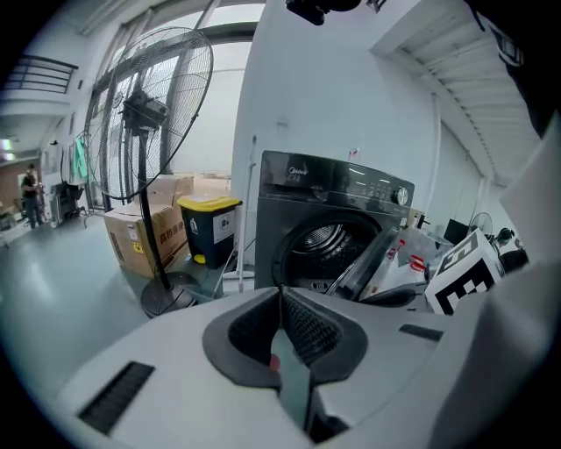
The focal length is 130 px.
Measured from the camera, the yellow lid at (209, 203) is 842 mm away.
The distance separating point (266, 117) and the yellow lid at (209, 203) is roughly 850 mm.
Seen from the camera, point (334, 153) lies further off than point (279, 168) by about 689 mm.
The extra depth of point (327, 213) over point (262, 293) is 310 mm.
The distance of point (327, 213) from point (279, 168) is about 202 mm.
